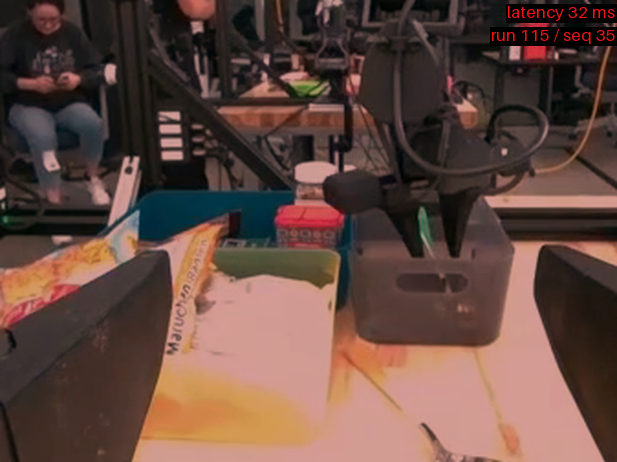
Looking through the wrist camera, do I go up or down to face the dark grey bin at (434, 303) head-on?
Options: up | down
down
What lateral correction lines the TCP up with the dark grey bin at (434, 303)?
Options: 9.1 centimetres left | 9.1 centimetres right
9.1 centimetres right
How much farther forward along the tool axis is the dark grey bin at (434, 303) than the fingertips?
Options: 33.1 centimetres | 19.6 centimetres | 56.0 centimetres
33.1 centimetres
